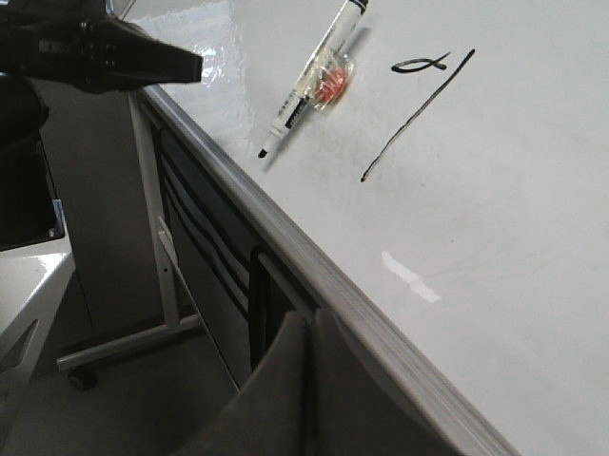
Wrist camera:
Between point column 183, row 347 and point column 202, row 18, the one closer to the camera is point column 202, row 18.
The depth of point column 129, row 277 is 45.8 in.
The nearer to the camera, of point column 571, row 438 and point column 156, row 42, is point column 571, row 438.
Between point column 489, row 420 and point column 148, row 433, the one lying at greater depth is point column 148, row 433.
